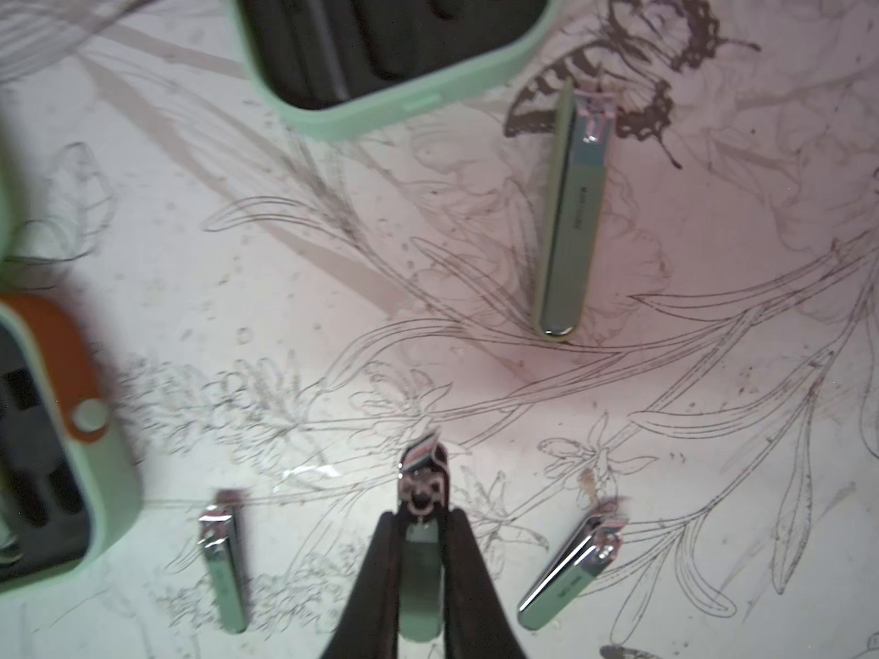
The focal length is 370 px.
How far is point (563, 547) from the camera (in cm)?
15.5
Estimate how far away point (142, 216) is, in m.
0.15
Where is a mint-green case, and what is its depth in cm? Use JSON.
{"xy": [460, 81], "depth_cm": 12.3}
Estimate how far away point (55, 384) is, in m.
0.14
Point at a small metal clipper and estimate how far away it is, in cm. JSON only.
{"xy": [589, 552], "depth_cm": 14.4}
